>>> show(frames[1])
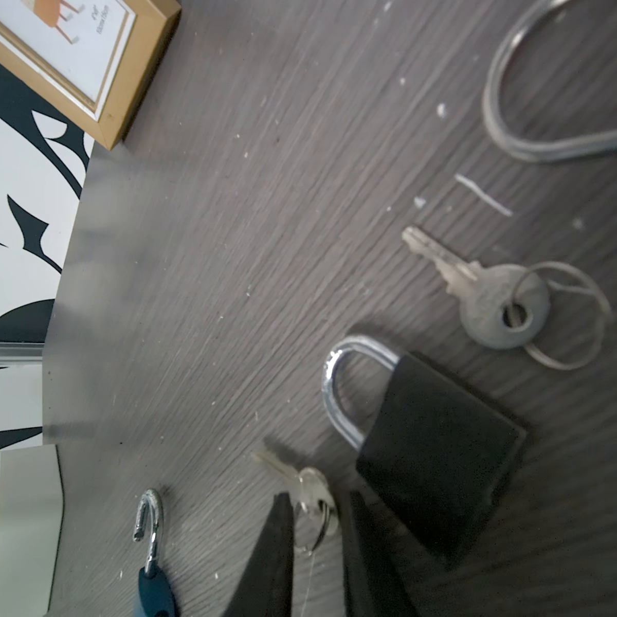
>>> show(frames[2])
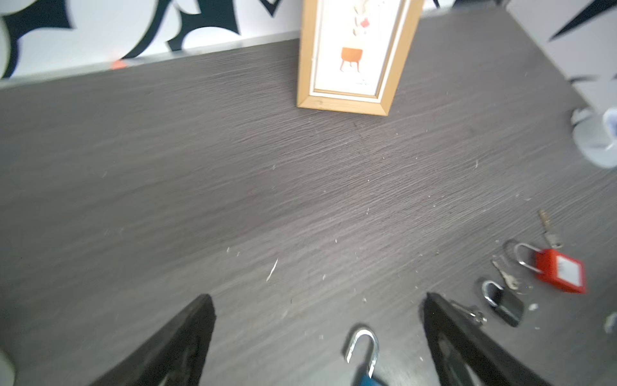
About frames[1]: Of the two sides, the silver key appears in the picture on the right.
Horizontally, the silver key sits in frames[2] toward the right.
